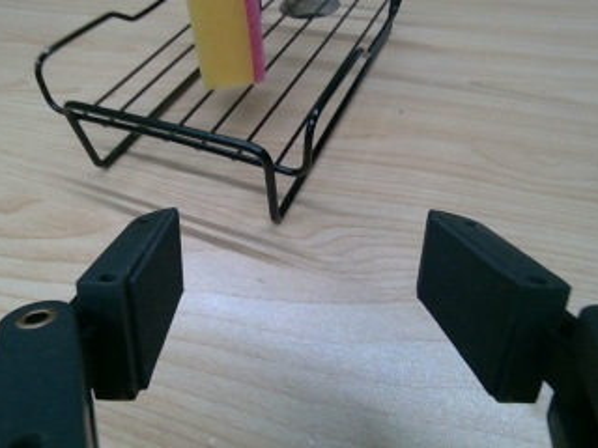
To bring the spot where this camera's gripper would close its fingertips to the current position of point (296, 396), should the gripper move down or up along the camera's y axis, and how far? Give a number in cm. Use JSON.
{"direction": "down", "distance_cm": 5.3}

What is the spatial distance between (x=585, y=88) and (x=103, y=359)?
0.282 metres

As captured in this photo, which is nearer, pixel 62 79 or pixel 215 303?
pixel 215 303

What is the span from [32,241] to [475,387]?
0.199 m

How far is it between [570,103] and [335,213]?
15.4 cm

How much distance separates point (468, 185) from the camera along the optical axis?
0.652 ft

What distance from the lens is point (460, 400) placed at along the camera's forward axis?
13.8cm

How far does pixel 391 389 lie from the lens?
0.141m

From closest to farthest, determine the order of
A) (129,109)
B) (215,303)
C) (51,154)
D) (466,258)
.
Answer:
(466,258)
(215,303)
(51,154)
(129,109)

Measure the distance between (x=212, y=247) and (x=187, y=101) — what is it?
12.0 cm

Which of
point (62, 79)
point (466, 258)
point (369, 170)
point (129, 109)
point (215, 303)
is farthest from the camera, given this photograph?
point (62, 79)

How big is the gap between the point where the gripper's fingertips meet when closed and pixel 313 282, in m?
0.058

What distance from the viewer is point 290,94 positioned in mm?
256

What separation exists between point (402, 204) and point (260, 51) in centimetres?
9.7

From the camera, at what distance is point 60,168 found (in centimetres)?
21.9

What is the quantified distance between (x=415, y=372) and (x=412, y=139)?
125mm

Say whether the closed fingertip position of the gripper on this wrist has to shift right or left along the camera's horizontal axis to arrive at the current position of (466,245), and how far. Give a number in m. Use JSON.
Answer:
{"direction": "right", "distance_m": 0.034}

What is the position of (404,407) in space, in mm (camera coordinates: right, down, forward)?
(35, 61, 137)

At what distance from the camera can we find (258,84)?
0.265 metres

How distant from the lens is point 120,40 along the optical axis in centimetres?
31.5

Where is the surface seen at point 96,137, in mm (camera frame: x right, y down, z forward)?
(-123, -53, 237)

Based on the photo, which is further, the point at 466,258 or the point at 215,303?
the point at 215,303

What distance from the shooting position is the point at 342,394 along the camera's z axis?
14.0cm

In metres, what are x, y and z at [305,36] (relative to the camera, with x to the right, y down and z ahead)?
(0.004, -0.140, 0.302)

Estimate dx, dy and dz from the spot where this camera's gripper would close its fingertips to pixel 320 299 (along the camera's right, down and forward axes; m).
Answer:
(0.008, 0.024, 0.050)

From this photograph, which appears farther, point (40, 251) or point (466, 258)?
point (40, 251)

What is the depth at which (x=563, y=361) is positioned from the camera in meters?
0.070
